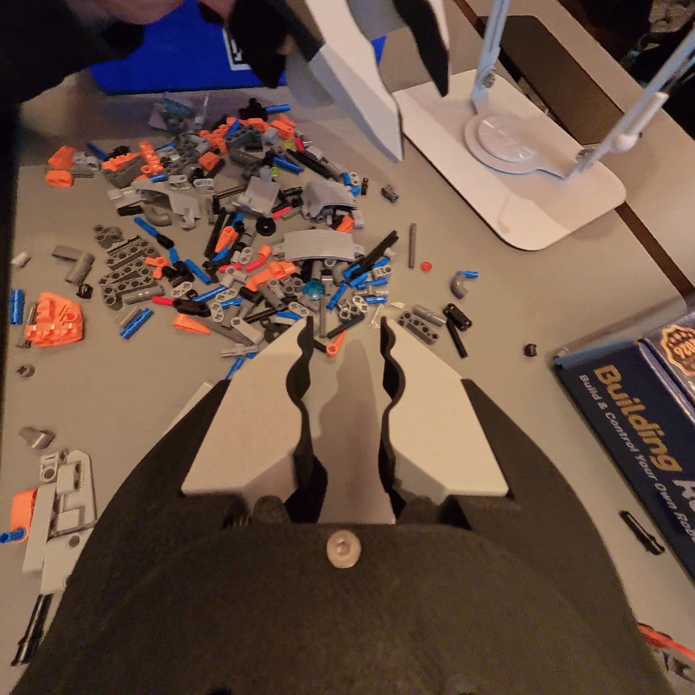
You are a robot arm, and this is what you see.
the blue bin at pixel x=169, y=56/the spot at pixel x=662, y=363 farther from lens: The blue bin at pixel x=169, y=56
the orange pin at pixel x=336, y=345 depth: 20 cm
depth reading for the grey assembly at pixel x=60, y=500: 15 cm
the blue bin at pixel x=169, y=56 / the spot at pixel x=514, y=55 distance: 40 cm
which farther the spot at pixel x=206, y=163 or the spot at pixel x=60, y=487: The spot at pixel x=206, y=163
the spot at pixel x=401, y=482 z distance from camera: 7 cm
